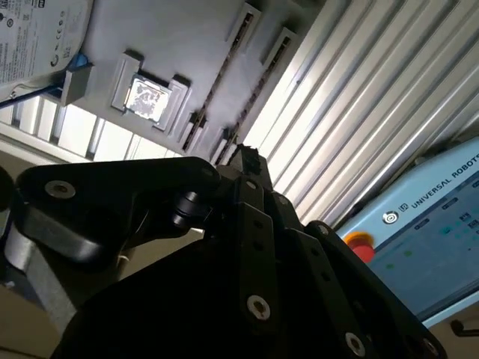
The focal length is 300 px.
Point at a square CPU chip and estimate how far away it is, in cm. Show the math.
Location: (147, 99)
Edge pixels: (129, 90), (165, 108)
Size in pixels = √((165 - 129)² + (108 - 90)²) = 40 px
Physical size ≈ 3.6 cm
Depth = focal length × physical size / size in pixels = 300 × 3.6 / 40 = 27.0 cm
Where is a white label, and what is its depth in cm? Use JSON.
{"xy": [40, 30], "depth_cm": 19.8}
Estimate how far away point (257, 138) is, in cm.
31.7
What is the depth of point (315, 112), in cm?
30.2
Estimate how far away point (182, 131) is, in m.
0.302
